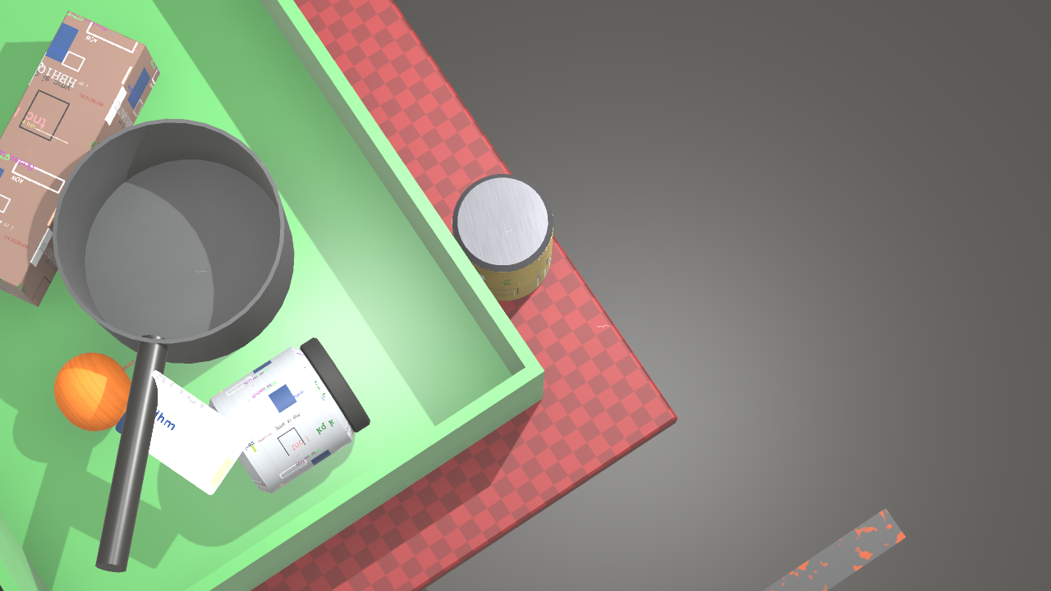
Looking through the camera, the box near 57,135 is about 1.60 metres away.
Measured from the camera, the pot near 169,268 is 1.65 metres away.
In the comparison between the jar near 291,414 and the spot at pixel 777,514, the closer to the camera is the jar near 291,414.
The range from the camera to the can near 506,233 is 1.55 metres.
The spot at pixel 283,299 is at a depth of 1.64 metres.
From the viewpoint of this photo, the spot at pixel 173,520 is 1.61 metres away.
